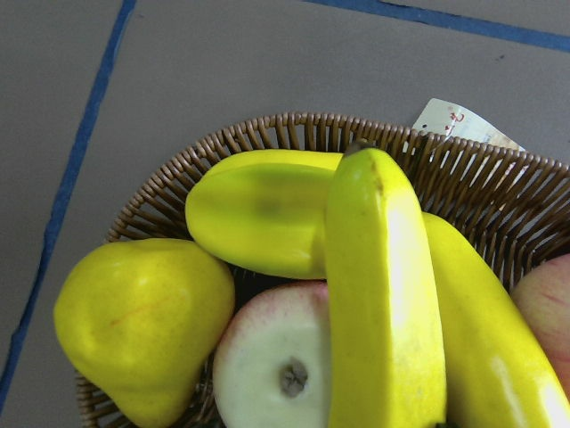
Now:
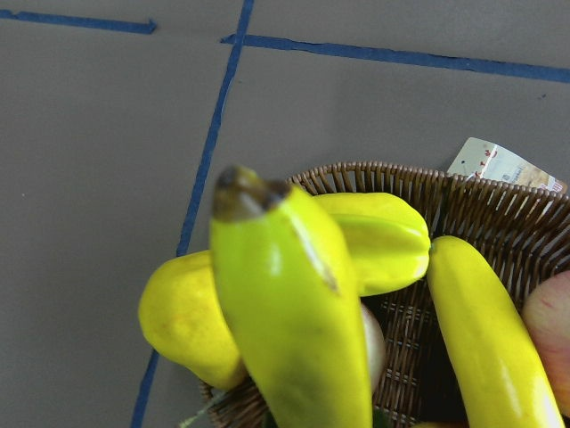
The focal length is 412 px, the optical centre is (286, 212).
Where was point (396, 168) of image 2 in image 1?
[359, 122]
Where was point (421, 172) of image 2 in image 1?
[389, 129]
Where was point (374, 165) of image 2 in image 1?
[330, 118]
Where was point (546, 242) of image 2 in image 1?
[526, 221]
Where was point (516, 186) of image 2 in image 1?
[502, 150]
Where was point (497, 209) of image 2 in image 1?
[475, 178]
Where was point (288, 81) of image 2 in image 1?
[208, 16]
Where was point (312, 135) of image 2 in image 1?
[239, 87]
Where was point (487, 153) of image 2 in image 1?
[453, 117]
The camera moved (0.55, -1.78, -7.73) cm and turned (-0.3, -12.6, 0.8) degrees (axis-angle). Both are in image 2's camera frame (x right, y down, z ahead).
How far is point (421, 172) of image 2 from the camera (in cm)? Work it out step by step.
In image 1: (389, 129)
Lens distortion: small
With the camera's turn undone = (389, 129) rotated by (0.3, 12.6, -0.8) degrees = (491, 117)
Disparity in x = 491 − 421 = 70 px
Pixels from centre = 491 − 286 = 205 px
Depth = (focal length × move right − pixels from centre × move ahead) ÷ disparity = (412 × 0.55 − 205 × (-7.73)) ÷ 70 = (226.6 − (-1584.65)) ÷ 70 = 1811.25 ÷ 70 = 25.9 cm
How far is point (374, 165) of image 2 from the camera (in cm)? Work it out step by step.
In image 1: (330, 118)
Lens distortion: small
With the camera's turn undone = (330, 118) rotated by (0.3, 12.6, -0.8) degrees = (424, 110)
Disparity in y = 110 − 165 = -55 px
Pixels from centre = 110 − 212 = -102 px
Depth = (focal length × move down − pixels from centre × move ahead) ÷ disparity = (412 × (-1.78) − (-102) × (-7.73)) ÷ (-55) = (-733.36 − 788.46) ÷ (-55) = -1521.82 ÷ (-55) = 27.7 cm
